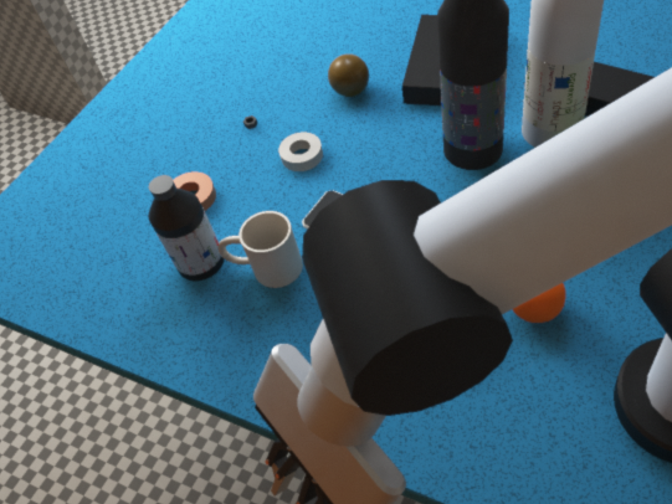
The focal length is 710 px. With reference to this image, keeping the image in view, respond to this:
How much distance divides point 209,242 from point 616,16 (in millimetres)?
789

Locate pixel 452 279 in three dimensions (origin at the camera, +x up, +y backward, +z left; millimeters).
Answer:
(-17, -415, -69)

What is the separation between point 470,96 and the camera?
2.975 feet

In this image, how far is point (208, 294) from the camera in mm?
953

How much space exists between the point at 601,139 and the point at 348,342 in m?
0.187

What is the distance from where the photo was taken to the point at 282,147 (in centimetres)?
107.6

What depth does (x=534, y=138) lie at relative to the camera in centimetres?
101.1

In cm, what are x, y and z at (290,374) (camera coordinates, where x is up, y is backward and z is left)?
(-9.6, -55.8, 3.6)

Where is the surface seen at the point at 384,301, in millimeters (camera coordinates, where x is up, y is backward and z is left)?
(-28, -409, -28)

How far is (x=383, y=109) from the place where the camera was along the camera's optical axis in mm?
1121

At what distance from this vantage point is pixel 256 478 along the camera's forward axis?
1421mm

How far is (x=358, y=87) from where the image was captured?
1.115m

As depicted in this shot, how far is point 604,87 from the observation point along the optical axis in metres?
1.023

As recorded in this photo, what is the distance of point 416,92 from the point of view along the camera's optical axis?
1.097 meters

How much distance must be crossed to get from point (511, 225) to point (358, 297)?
0.325 ft
